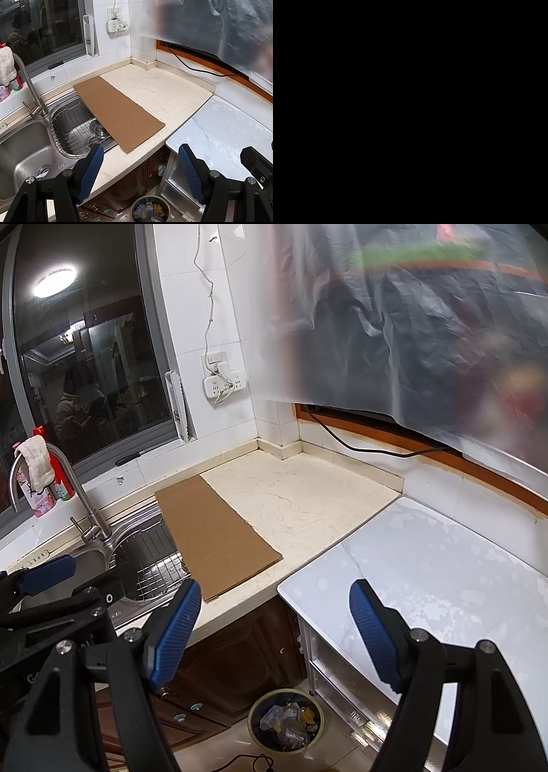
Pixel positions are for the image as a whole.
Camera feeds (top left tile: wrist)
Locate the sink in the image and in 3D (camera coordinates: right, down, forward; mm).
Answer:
(68, 129), at (-330, 92, 609)

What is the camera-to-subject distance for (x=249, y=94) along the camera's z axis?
439 millimetres

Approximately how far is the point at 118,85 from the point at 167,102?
260 mm

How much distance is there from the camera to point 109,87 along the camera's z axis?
25.47 inches

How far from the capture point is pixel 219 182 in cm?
6.1

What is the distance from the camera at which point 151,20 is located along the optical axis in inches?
20.96

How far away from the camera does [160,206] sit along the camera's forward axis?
2.383ft

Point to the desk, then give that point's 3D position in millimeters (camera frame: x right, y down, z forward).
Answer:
(162,94), at (115, -75, 598)

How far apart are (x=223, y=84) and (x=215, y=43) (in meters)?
0.19

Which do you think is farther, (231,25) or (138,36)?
(138,36)

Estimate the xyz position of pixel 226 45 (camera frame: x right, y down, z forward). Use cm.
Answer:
(34.0, -24.6, 39.4)

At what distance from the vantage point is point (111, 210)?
559 millimetres

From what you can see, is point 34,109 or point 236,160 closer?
point 236,160

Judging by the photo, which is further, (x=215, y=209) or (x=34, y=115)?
(x=34, y=115)

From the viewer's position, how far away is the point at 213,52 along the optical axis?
461 mm

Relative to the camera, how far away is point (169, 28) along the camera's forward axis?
514 mm

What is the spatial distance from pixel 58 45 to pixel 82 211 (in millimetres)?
809

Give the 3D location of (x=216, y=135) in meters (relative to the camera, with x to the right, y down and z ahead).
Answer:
(0.281, 0.087, 0.415)

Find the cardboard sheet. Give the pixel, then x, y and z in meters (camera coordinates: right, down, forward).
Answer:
(118, 111), at (-0.069, 0.004, 0.511)

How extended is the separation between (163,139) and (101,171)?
213 mm
